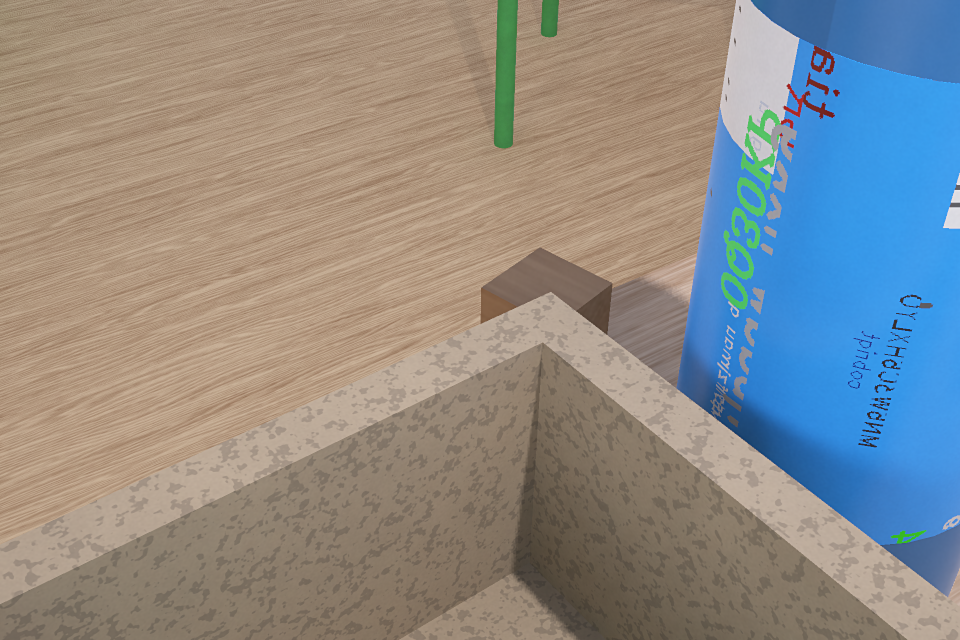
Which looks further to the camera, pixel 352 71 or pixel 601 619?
pixel 352 71

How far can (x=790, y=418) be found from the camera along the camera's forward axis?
0.250 meters

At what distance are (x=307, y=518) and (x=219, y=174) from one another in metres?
1.526

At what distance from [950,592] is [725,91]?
14.8 cm

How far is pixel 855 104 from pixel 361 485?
12.0 centimetres

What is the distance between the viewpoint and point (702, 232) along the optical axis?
0.262 meters

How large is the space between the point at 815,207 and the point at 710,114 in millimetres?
1700

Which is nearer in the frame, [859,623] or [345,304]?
[859,623]

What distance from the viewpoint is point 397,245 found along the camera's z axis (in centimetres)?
158.4

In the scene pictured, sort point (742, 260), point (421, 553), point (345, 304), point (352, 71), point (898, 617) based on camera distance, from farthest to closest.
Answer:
point (352, 71), point (345, 304), point (421, 553), point (742, 260), point (898, 617)

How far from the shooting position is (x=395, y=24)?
2.102 meters

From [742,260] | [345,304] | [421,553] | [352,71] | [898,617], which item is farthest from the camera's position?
[352,71]

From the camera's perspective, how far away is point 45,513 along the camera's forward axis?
121.3 centimetres

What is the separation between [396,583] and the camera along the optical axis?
275 millimetres

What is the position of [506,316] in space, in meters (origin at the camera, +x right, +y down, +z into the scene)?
(0.006, -0.001, 0.269)

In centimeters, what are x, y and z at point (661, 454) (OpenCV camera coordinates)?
(3.6, 2.7, 24.1)

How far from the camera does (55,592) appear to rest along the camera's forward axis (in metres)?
0.212

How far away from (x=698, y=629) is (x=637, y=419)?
0.048 meters

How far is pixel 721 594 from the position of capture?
9.53 inches

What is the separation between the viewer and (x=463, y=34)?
6.809ft

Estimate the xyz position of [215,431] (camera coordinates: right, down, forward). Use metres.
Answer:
(-0.284, 0.120, 1.308)

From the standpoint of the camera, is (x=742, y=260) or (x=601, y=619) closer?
(x=742, y=260)

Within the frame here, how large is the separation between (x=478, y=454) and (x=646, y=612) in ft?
0.167
